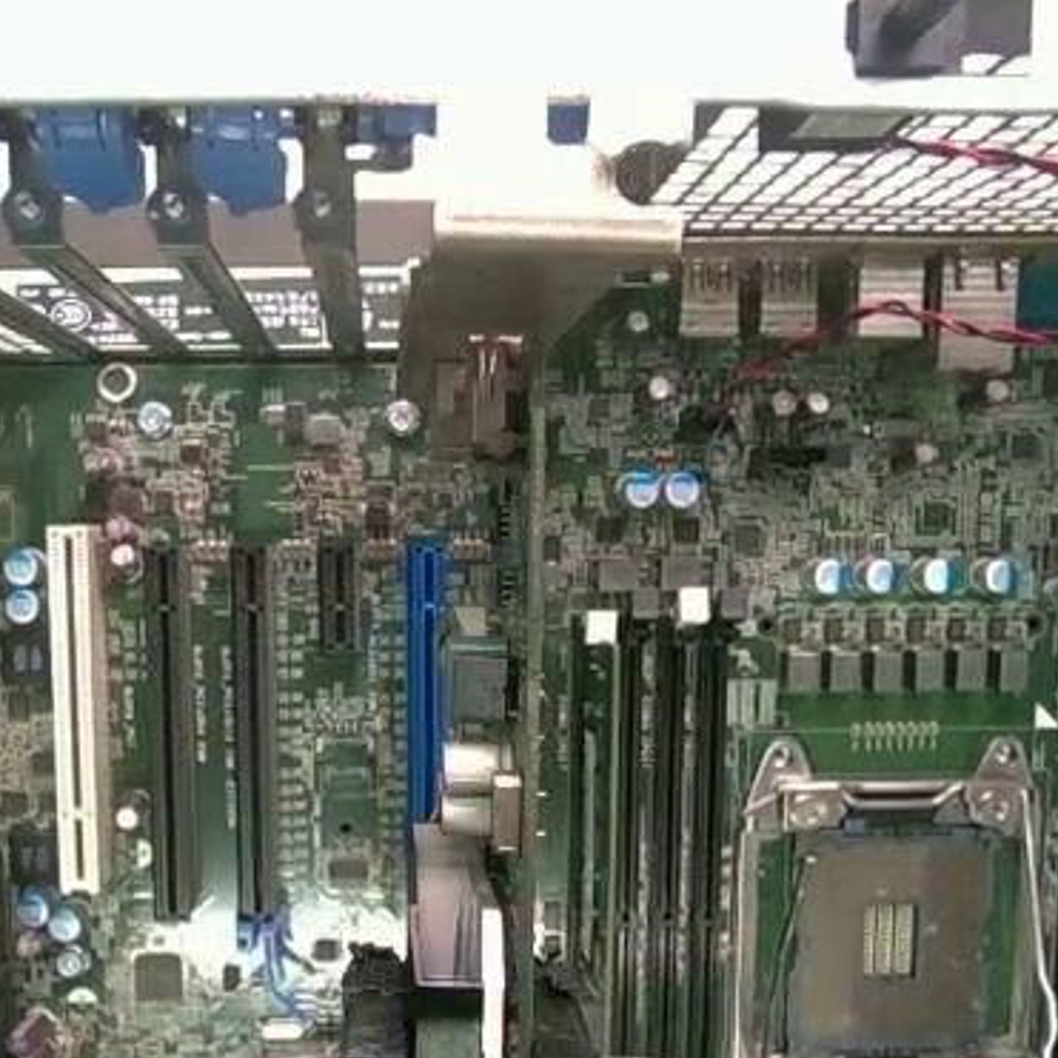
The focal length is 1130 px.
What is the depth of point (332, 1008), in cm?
27.8
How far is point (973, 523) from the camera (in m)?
0.271
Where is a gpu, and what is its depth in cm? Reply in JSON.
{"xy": [463, 1042], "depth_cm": 12.7}
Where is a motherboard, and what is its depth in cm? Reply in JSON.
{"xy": [326, 517], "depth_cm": 26.8}
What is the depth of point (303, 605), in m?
0.270
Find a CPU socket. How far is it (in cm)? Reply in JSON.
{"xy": [894, 931], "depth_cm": 27.9}
